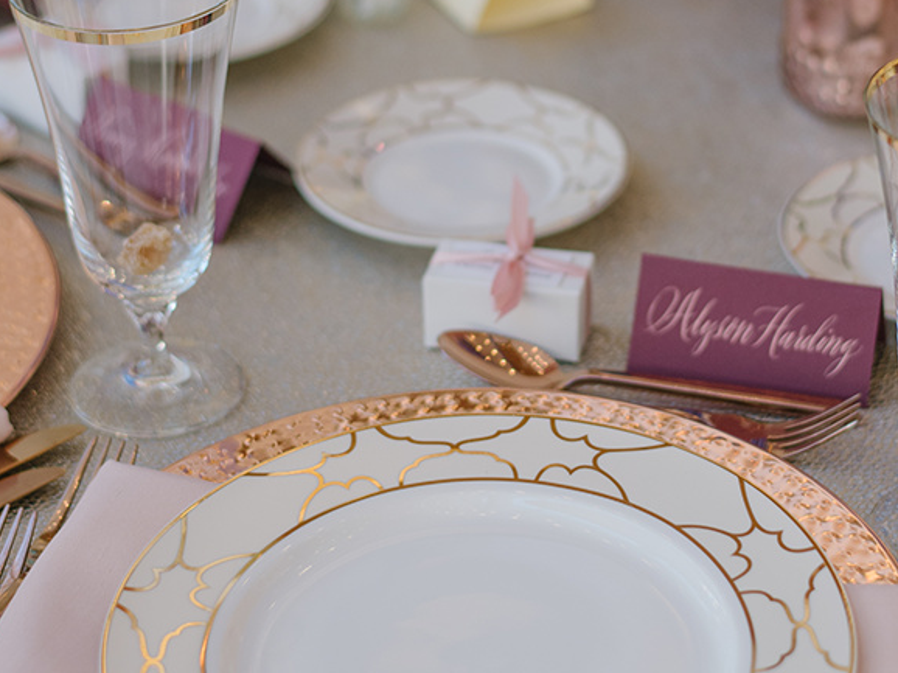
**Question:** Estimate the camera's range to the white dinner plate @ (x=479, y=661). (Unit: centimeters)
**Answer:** In this image, the depth of the white dinner plate @ (x=479, y=661) is roughly 94.8 cm.

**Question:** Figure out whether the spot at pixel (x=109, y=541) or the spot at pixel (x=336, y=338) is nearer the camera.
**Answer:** In the depth comparison of the spot at pixel (x=336, y=338) and the spot at pixel (x=109, y=541), the closer one is the spot at pixel (x=109, y=541).

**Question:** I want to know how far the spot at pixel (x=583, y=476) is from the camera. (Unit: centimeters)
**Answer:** The picture puts the spot at pixel (x=583, y=476) at a depth of 100.9 cm.

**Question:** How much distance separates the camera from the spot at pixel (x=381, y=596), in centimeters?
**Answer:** The spot at pixel (x=381, y=596) is at a depth of 96.9 cm.

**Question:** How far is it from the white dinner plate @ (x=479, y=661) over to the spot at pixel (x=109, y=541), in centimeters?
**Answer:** The spot at pixel (x=109, y=541) lies at a distance from the white dinner plate @ (x=479, y=661) of about 15.2 cm.

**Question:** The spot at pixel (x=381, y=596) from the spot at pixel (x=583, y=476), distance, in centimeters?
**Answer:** The spot at pixel (x=381, y=596) and the spot at pixel (x=583, y=476) sit about 9.4 cm from each other.

